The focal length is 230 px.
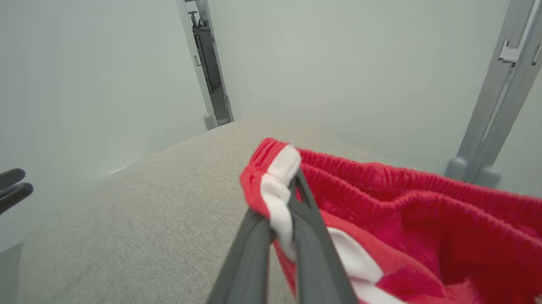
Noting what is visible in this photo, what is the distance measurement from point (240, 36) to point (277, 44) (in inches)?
7.87

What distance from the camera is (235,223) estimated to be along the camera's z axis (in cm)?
27.9

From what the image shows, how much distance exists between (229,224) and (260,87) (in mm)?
772

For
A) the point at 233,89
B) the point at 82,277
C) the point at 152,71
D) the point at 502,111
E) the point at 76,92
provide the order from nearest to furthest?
1. the point at 82,277
2. the point at 502,111
3. the point at 76,92
4. the point at 152,71
5. the point at 233,89

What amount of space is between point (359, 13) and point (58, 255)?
2.429ft

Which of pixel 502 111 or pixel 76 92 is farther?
pixel 76 92

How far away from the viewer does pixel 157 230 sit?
0.288 meters

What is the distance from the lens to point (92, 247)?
287mm

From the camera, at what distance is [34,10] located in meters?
0.526

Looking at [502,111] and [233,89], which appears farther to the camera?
[233,89]

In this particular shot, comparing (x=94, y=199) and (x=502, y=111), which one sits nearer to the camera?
(x=94, y=199)

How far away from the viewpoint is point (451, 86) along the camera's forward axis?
0.501m

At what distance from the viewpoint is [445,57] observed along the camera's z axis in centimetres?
48.7

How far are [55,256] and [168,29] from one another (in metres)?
0.704

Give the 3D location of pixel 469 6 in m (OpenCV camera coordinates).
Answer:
(0.377, -0.278, 0.425)

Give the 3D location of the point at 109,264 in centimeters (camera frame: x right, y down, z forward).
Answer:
(-18.2, 12.8, 26.0)

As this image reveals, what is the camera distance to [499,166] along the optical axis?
0.493 meters

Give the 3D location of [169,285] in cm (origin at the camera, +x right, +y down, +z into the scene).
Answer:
(-9.9, 13.2, 22.7)

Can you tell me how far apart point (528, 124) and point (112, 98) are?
40.45 inches

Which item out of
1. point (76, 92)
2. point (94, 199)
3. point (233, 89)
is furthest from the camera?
point (233, 89)

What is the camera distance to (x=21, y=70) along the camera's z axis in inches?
21.54

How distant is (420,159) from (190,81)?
78.9 centimetres

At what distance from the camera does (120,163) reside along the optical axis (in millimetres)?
797
